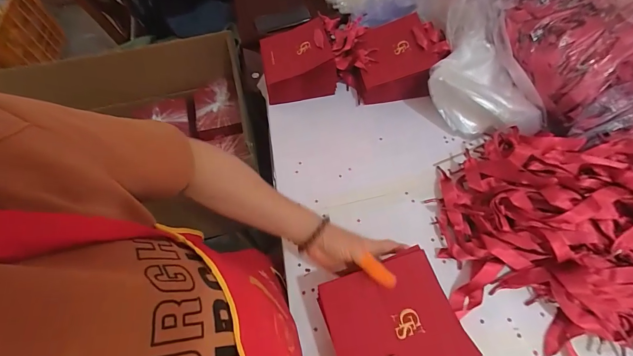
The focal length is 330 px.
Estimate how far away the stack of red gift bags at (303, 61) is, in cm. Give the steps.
Opposite edges: (293, 28), (305, 99)
Real size ≈ 15.1 cm
Size in the image = √((305 - 293)² + (99 - 28)²) = 72 px
Depth = focal length · real size / size in the image = 330 · 15.1 / 72 = 69.2 cm
